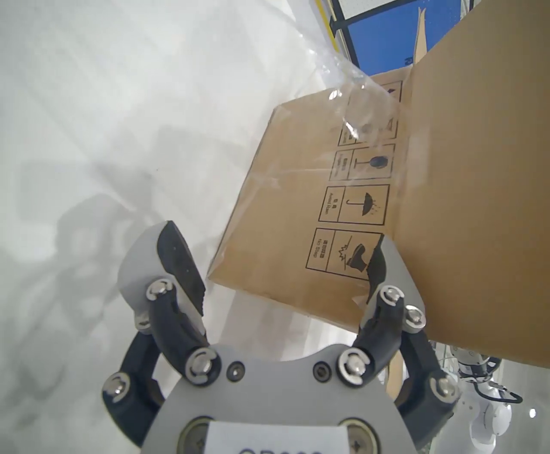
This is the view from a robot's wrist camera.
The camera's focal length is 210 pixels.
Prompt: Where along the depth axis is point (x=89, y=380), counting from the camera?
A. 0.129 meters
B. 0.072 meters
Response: A. 0.129 meters

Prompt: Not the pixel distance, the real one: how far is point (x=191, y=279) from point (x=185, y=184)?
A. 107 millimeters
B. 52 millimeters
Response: A. 107 millimeters

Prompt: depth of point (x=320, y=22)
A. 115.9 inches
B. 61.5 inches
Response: B. 61.5 inches

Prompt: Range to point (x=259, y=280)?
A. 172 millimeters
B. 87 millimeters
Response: A. 172 millimeters

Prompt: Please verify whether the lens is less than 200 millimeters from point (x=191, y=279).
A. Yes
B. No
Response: A. Yes

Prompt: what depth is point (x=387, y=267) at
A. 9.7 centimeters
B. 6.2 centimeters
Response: A. 9.7 centimeters

